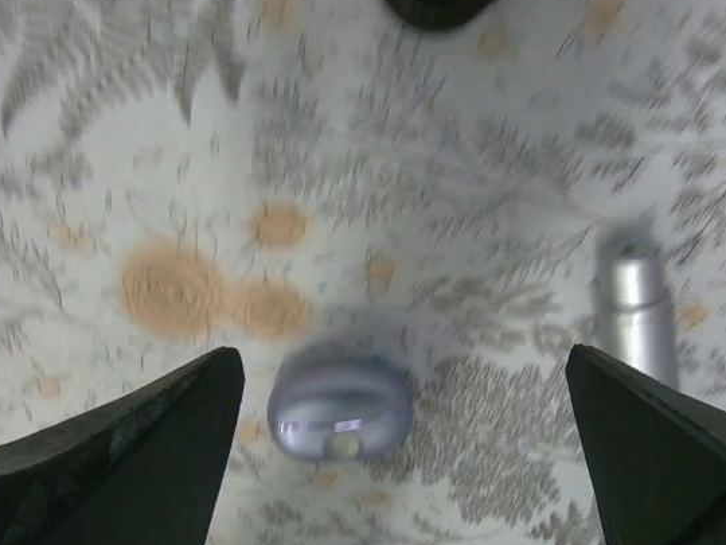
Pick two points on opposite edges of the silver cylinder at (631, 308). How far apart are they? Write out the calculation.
Actual size ≈ 2.9 cm
Endpoints: (598, 311), (673, 306)
Apparent size = sqrt((673 - 598)^2 + (311 - 306)^2) = 75 px
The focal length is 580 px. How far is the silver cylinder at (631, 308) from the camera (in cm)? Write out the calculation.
Distance from the camera = focal length * actual size / apparent size = 580 * 2.9 / 75 = 22.4 cm
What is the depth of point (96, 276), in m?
0.24
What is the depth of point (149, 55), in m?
0.20
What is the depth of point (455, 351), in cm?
26.7
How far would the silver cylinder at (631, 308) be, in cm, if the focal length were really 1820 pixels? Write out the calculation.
Distance from the camera = focal length * actual size / apparent size = 1820 * 2.9 / 75 = 70.4 cm
